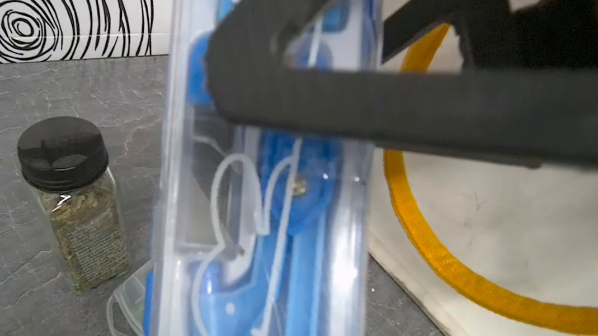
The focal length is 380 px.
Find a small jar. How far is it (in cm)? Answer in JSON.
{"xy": [75, 208], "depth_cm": 20.1}
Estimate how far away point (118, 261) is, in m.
0.25
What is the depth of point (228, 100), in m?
0.07
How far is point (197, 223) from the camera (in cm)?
8.6
